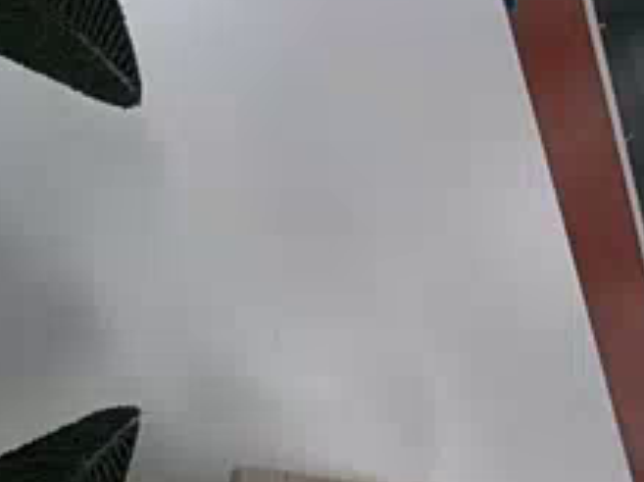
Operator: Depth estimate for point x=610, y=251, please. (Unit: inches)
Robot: 101.3
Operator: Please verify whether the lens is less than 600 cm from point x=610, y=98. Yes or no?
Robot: yes
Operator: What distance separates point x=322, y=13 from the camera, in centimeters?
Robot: 30.3
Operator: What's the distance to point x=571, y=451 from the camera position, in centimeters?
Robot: 43.5
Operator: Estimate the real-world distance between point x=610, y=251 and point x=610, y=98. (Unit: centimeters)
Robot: 69.2
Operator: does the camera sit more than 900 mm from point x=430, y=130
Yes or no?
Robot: no
